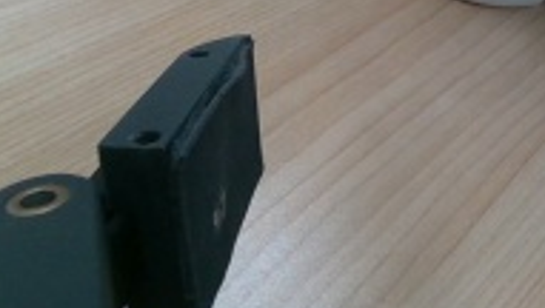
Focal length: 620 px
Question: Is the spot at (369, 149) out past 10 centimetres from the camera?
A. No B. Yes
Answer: B

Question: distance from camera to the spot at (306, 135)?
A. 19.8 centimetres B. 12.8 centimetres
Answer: A

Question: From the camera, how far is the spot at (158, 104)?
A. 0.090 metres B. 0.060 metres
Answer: A

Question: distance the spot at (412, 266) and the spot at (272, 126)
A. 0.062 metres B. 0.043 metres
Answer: A

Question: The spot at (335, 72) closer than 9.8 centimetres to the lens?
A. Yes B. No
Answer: B

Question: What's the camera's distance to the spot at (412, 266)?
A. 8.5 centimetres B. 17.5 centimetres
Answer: B

